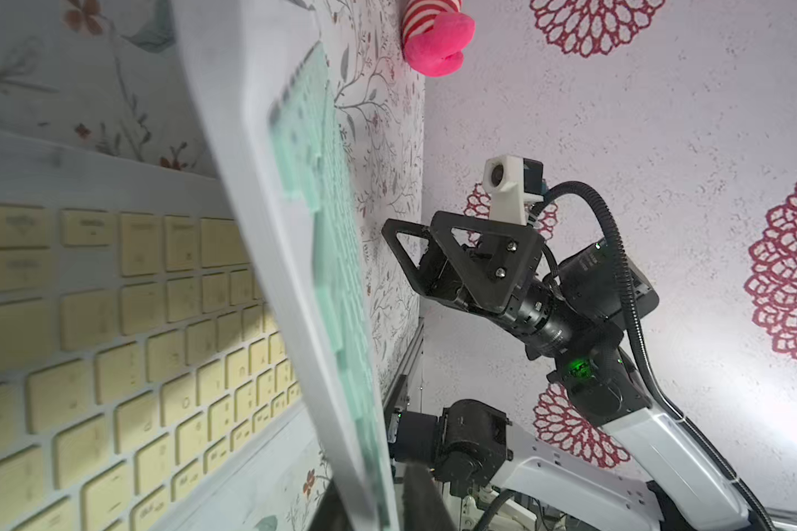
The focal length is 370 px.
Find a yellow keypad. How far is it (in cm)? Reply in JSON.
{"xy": [57, 387], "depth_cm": 9.6}
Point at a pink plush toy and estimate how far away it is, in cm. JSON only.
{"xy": [436, 29], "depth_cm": 42.6}
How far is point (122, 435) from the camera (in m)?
0.12
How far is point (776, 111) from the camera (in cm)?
57.3
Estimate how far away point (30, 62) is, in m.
0.09
